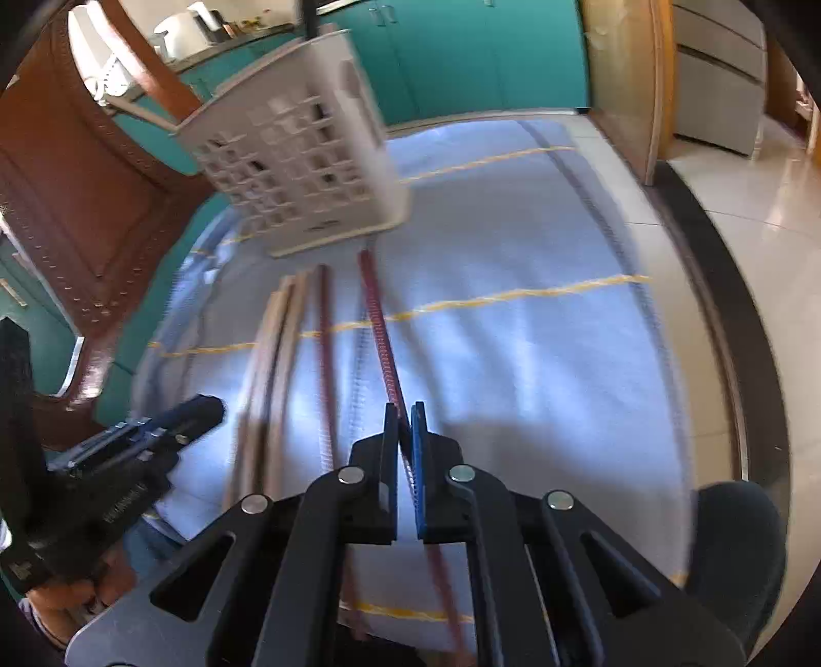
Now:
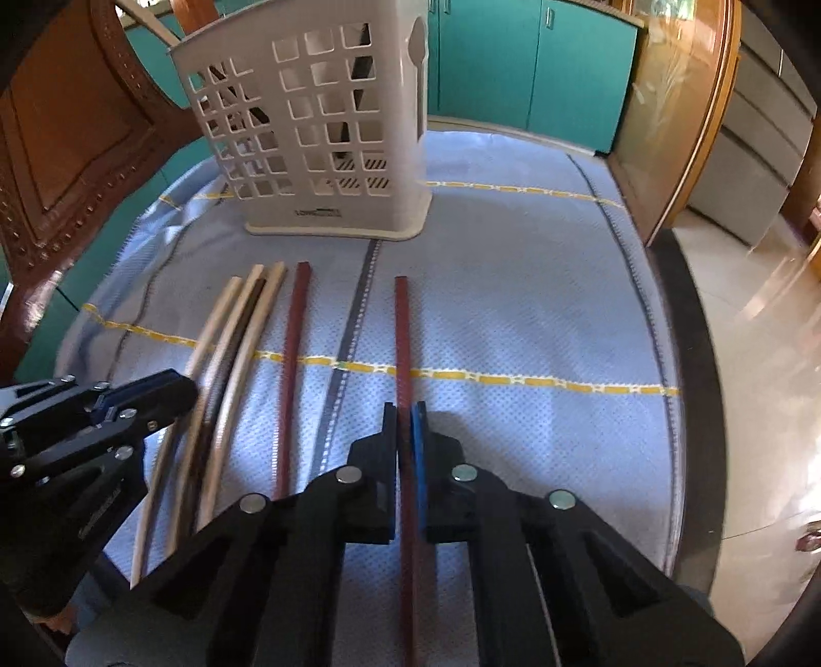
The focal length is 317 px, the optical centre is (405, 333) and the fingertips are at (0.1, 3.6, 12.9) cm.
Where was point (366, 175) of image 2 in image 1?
[347, 187]
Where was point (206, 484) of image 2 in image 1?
[267, 458]
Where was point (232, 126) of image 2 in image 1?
[238, 179]
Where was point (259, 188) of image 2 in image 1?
[273, 220]
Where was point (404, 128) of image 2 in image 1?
[361, 145]
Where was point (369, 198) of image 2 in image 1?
[356, 204]
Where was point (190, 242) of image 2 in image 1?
[227, 277]
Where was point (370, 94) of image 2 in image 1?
[332, 129]
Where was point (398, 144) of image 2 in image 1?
[361, 158]
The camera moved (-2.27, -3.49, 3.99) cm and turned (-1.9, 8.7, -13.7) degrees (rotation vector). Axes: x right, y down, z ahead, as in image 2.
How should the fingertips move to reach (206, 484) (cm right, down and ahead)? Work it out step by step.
Same point in image 1: (267, 458)
Lens distortion: too large to triangulate
Depth: about 11.0 cm
Right of the camera: about -9.0 cm
Down from the camera: about 6.9 cm
Offset = (right, down, depth) - fingertips = (-9.0, 6.9, 11.0) - (0.1, 3.6, 12.9) = (-9.1, 3.3, -1.9) cm
Would the fingertips close on that exact spot? no
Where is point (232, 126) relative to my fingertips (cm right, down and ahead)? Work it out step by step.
Same point in image 1: (238, 179)
Lens distortion: too large to triangulate
Depth: about 13.4 cm
Right of the camera: about -10.1 cm
Down from the camera: about -12.0 cm
Offset = (right, down, depth) - fingertips = (-10.1, -12.0, 13.4) - (0.1, 3.6, 12.9) = (-10.2, -15.6, 0.5) cm
Would the fingertips close on that exact spot? no
